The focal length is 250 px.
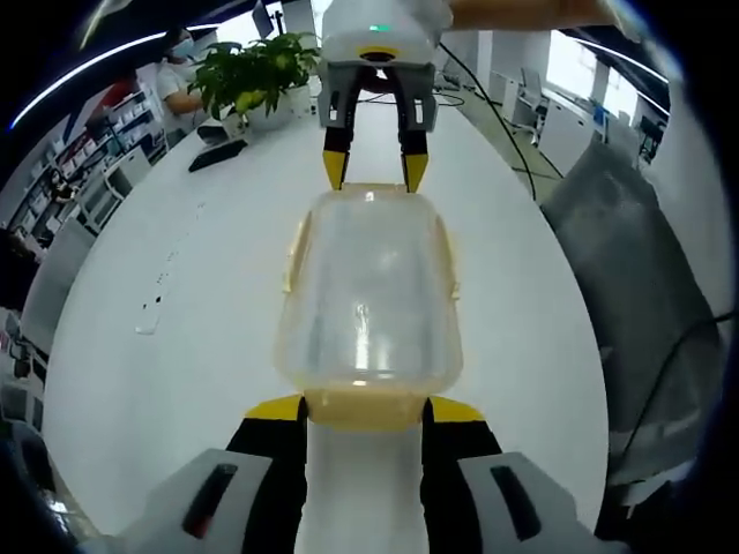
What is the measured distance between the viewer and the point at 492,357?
0.203 meters

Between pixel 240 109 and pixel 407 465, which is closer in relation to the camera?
pixel 407 465

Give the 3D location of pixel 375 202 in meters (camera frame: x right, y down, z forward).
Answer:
(0.008, -0.072, 0.205)

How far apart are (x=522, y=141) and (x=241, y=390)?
12.013 feet

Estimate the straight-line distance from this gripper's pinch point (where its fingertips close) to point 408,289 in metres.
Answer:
0.085

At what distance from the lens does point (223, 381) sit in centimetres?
20.1

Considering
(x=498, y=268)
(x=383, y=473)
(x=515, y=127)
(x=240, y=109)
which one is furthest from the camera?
(x=515, y=127)

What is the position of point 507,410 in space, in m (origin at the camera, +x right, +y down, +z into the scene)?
(0.127, 0.113, 0.173)

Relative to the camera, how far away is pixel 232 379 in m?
0.203

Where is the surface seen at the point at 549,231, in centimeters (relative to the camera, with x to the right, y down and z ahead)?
(27.5, -8.2, 28.7)

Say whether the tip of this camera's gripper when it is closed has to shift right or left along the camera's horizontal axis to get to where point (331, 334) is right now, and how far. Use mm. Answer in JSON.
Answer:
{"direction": "left", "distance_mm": 23}

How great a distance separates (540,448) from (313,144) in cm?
61.8

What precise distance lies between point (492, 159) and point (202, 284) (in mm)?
550

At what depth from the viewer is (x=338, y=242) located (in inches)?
7.72

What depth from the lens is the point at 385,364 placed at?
0.170 meters

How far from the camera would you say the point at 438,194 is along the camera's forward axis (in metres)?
0.332

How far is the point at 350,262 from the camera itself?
19.3cm

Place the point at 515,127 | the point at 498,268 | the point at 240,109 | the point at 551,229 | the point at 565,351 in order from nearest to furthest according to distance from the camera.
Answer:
the point at 565,351, the point at 498,268, the point at 551,229, the point at 240,109, the point at 515,127

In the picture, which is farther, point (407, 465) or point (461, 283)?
point (461, 283)

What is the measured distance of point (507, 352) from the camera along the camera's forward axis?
203 mm

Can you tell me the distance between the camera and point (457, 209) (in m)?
0.313

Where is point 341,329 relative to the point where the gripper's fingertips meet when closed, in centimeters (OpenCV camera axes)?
(-1.6, -1.8, 5.5)

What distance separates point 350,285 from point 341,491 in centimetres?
17.4

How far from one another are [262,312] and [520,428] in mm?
282

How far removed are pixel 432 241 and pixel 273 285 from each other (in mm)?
176

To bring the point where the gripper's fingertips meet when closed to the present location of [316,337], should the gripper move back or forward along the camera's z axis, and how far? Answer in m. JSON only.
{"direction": "forward", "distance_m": 0.053}

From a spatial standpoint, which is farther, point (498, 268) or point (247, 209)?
point (247, 209)
